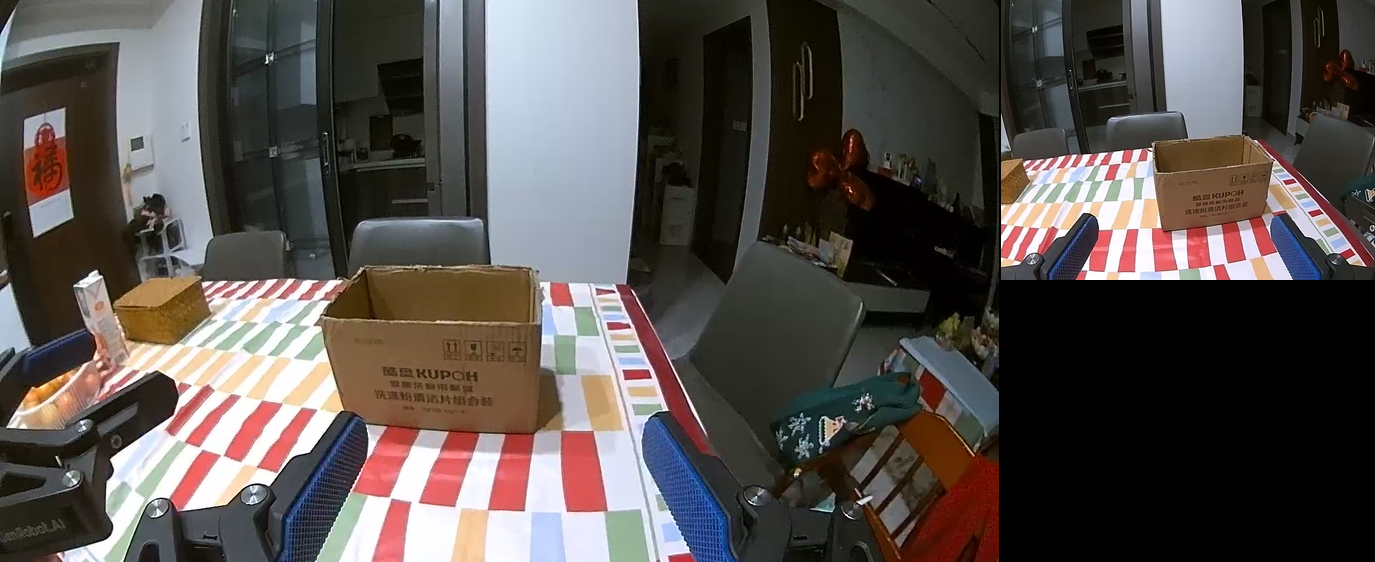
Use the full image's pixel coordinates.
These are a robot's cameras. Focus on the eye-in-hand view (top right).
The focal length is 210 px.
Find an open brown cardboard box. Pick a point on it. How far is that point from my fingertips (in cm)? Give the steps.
Where the fingertips would meet: at (1183, 210), depth ≈ 13.1 cm
Open brown cardboard box: at (1211, 186), depth ≈ 38.8 cm
Ahead = object depth - fingertip depth = 38.8 - 13.1 = 25.7 cm
Right of the fingertips ≈ 5.1 cm
Down from the fingertips ≈ 2.3 cm
Total distance = √(ahead² + right² + down²) = √(25.7² + 5.1² + 2.3²) = 26.3 cm
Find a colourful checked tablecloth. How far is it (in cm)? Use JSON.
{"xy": [1153, 264], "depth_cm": 35.4}
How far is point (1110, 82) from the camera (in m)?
3.225
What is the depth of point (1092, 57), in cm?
324.3
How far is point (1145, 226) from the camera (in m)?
0.449
